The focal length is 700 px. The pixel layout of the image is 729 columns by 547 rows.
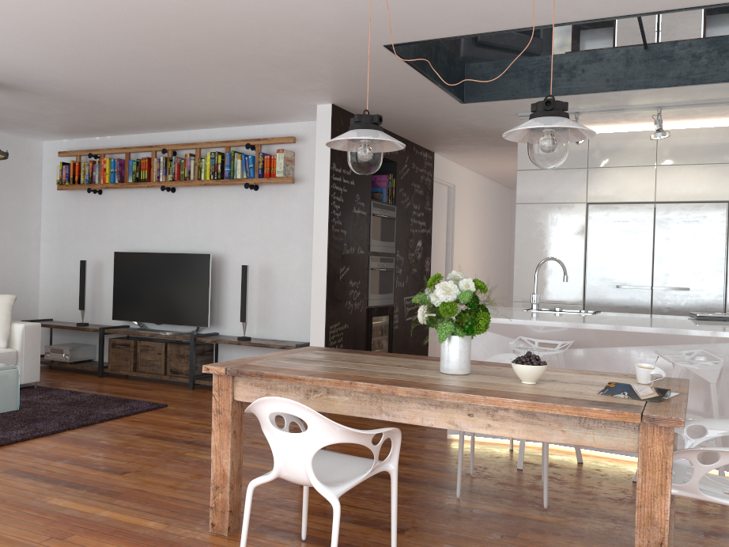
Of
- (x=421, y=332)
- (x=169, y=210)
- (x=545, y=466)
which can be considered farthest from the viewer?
(x=421, y=332)

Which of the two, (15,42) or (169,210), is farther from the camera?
(169,210)

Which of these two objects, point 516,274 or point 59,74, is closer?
point 59,74

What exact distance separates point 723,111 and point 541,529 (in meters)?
3.97

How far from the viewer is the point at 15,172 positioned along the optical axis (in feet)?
24.9

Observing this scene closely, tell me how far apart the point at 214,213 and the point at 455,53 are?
288 centimetres

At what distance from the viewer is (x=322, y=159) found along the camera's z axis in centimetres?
573

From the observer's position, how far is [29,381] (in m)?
6.15

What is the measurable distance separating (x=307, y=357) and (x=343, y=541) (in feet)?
2.82

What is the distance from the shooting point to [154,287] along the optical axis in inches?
273

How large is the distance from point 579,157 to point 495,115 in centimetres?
93

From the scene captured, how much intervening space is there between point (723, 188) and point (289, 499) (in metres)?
4.46

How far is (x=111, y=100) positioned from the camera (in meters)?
5.81

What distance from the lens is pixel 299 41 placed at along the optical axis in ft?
13.6

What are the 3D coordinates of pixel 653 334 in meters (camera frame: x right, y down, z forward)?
(1.76, 0.37, 4.29)

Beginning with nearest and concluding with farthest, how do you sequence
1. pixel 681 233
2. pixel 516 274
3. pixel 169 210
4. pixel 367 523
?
pixel 367 523 → pixel 681 233 → pixel 516 274 → pixel 169 210

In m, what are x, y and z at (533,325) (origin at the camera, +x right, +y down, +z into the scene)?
(1.10, 0.34, 4.60)

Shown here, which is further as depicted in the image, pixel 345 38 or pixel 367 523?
pixel 345 38

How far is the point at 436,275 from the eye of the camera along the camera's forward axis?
3.02 meters

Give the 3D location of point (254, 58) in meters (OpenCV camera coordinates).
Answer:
(-0.71, -1.39, 4.52)

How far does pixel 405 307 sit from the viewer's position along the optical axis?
23.8ft

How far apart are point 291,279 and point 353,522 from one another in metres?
3.47

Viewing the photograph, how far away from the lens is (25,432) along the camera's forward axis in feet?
15.1
